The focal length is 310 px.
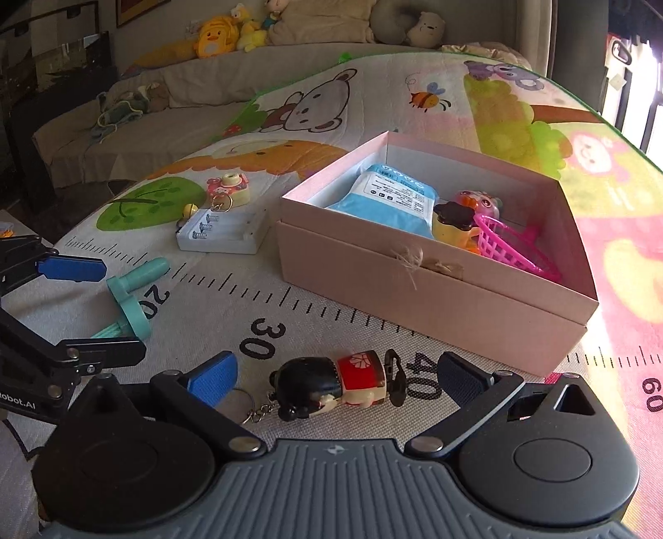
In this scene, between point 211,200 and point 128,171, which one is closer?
point 211,200

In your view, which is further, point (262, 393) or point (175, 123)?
point (175, 123)

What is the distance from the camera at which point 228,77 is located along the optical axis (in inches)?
47.75

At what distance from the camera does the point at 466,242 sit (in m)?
0.212

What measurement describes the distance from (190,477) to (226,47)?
5.841 feet

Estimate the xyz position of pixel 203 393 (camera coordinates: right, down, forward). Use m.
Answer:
(-0.046, 0.040, 0.096)

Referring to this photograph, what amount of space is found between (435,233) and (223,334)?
16.4cm

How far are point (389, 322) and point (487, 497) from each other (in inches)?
6.38

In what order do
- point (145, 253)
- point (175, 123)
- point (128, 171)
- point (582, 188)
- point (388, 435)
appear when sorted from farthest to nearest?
1. point (175, 123)
2. point (128, 171)
3. point (582, 188)
4. point (145, 253)
5. point (388, 435)

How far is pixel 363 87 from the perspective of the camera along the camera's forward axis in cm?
56.4

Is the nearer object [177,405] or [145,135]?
[177,405]

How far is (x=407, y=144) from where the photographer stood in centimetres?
30.8

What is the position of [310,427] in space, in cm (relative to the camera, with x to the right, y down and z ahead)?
(-1.3, 7.6, 14.7)

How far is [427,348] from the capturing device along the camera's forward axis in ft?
0.603

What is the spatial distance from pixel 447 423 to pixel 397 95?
59.6cm

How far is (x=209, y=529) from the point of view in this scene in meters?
0.032

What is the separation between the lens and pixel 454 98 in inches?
17.39

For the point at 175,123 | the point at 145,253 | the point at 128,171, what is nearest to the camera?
the point at 145,253

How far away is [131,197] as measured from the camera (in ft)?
1.143

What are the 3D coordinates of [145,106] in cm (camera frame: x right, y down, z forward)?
(-107.1, -97.8, 128.8)

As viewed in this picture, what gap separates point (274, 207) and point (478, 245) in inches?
8.10

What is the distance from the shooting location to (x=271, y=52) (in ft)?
3.538

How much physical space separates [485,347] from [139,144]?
1.251 meters
